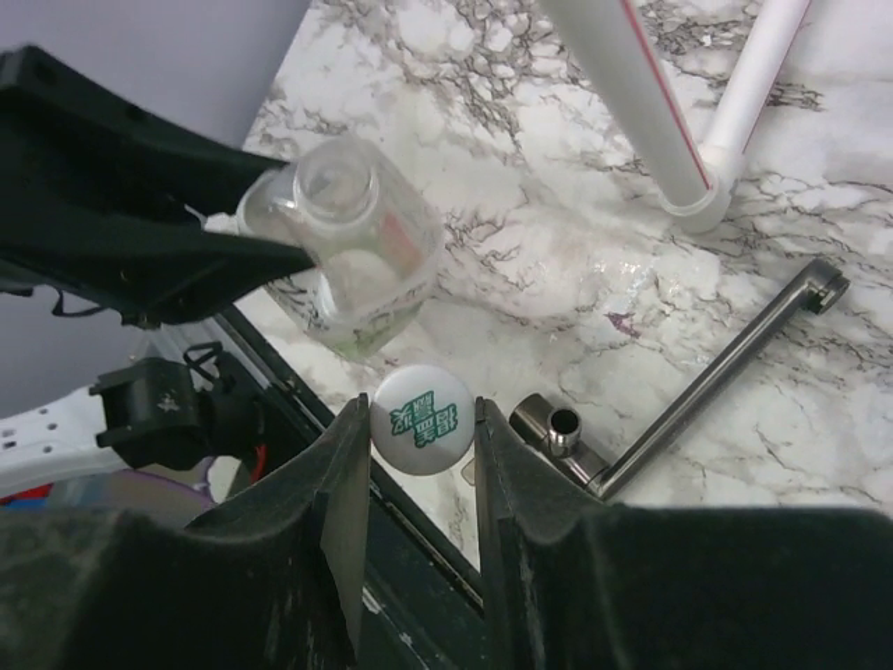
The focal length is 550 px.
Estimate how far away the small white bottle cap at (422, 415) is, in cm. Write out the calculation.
Actual size ≈ 2.9 cm
Endpoints: (422, 365), (422, 475)
Size in pixels = 475 − 365 = 110 px
Depth = focal length × actual size / size in pixels = 550 × 2.9 / 110 = 14.5 cm
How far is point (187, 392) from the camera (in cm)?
47.2
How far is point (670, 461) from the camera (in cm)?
34.0
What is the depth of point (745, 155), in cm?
34.2
